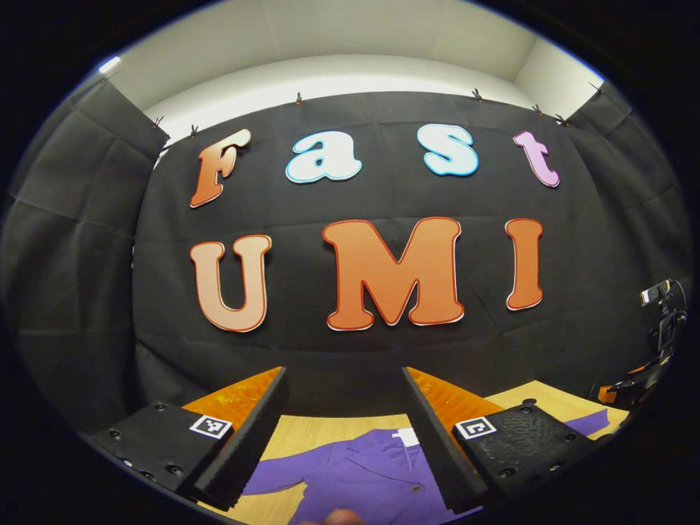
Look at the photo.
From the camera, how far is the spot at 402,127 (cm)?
Around 67.2 cm
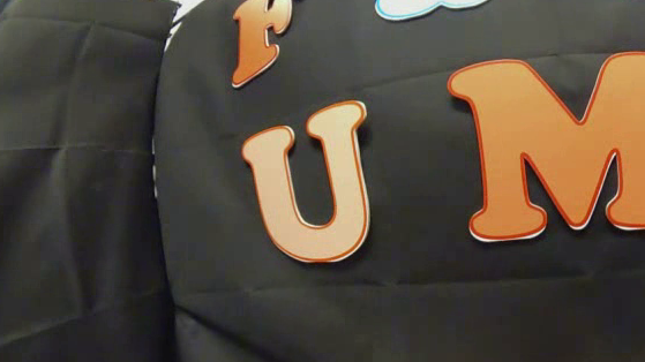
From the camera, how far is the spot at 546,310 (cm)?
Around 50.2 cm
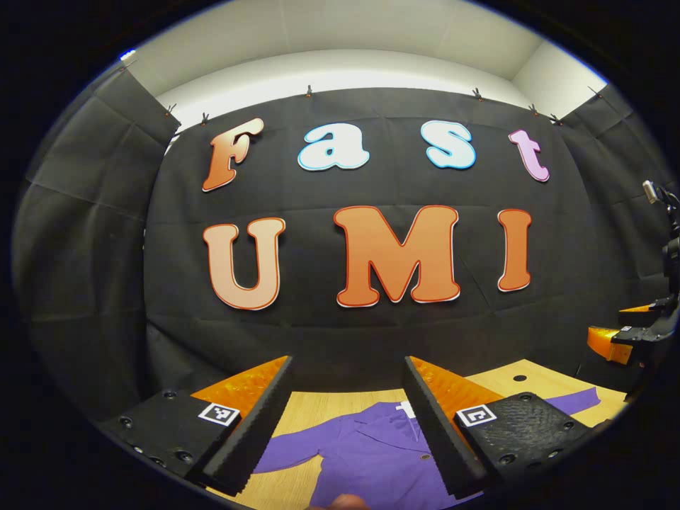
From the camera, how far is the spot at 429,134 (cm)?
Around 66.8 cm
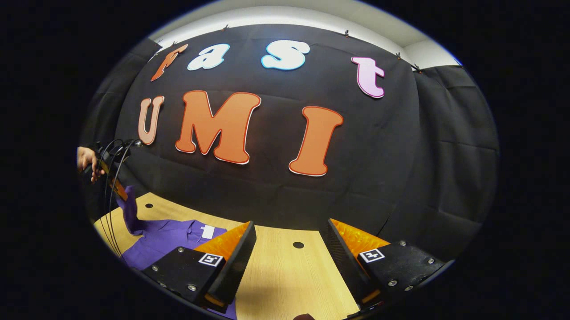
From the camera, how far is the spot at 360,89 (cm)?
Around 45.8 cm
